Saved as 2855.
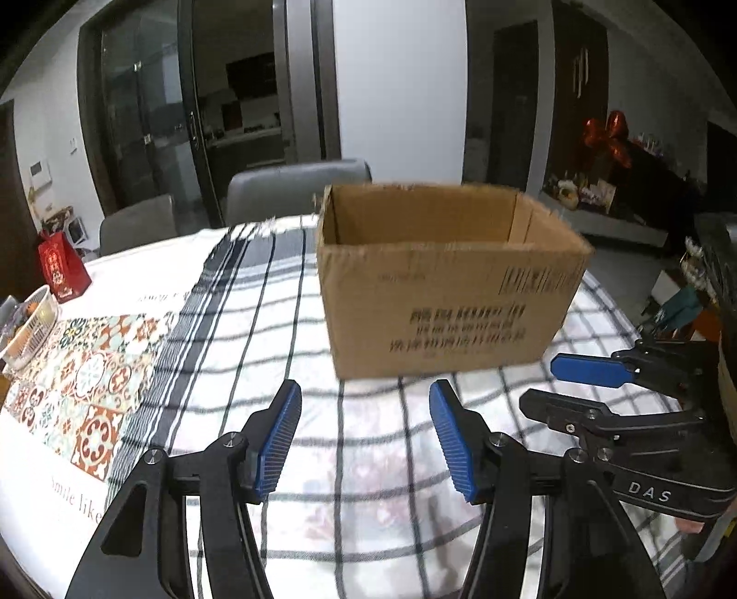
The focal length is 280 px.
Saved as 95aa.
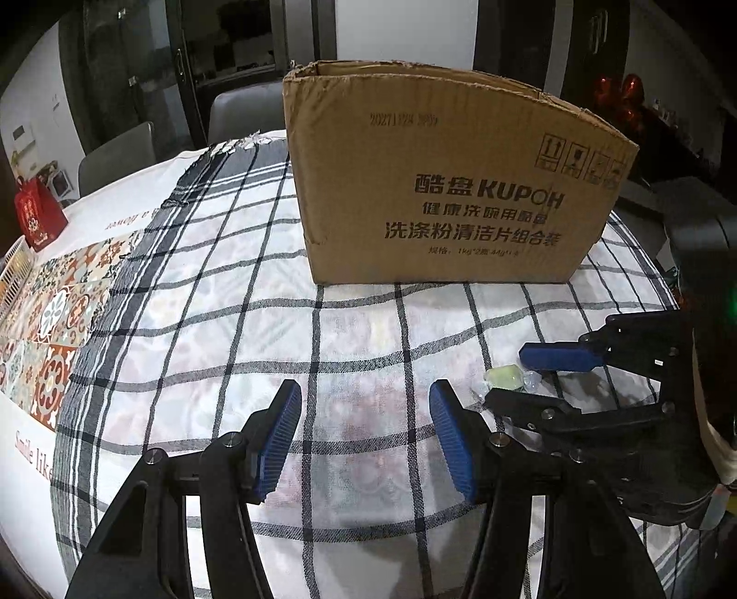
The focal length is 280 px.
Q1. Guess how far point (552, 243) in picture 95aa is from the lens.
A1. Around 17.8 centimeters

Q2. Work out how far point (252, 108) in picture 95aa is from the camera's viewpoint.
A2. Around 46.4 centimeters

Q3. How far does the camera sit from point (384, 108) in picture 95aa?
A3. Around 10.8 centimeters

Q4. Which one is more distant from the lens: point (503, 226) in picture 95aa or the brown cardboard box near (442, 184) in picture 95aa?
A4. Point (503, 226) in picture 95aa

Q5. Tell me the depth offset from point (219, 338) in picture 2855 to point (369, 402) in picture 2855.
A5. Around -7.1 centimeters

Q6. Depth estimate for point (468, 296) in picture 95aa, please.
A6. Around 21.2 centimeters

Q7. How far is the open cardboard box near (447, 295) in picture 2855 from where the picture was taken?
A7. Around 20.7 centimeters

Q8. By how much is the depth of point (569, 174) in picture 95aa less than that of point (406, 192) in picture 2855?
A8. 16.4 centimeters

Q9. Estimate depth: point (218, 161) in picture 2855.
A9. Around 267.8 centimeters

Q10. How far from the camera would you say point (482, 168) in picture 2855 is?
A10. Around 296.3 centimeters

